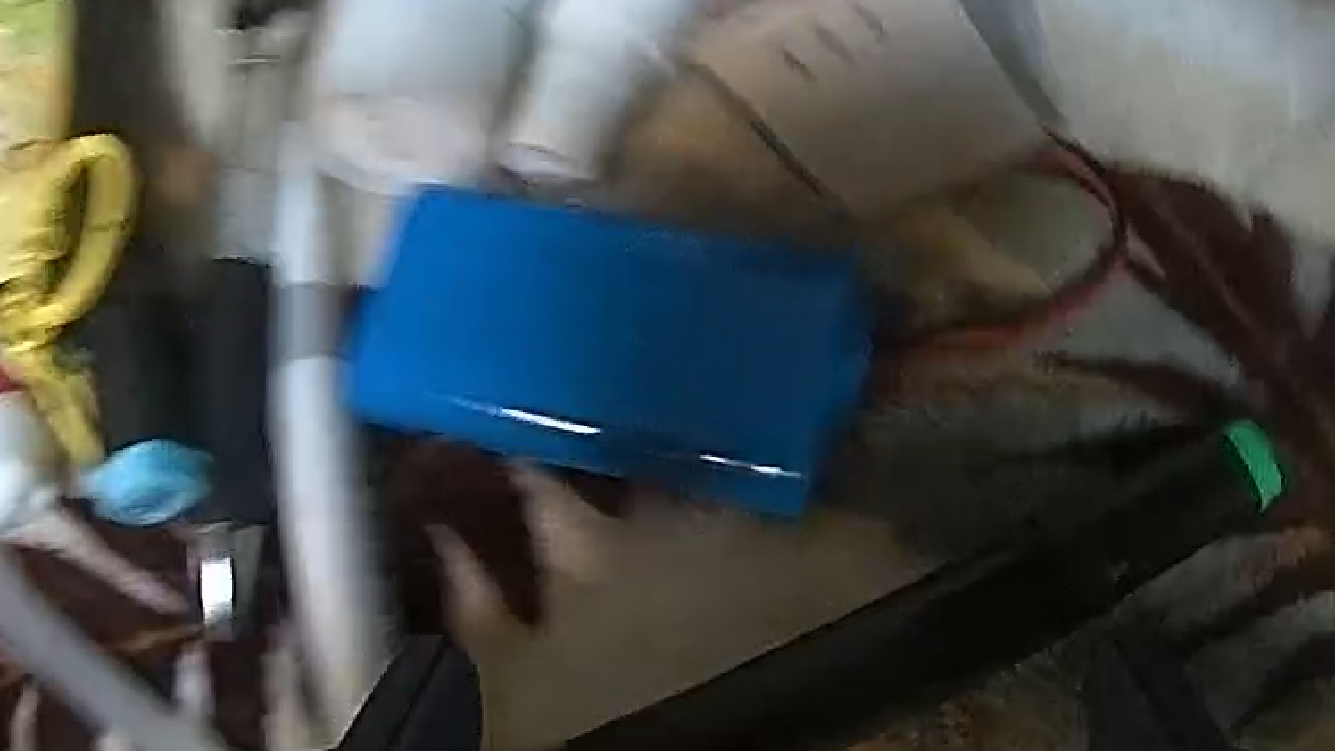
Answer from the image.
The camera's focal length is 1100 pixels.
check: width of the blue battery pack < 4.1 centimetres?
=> Yes
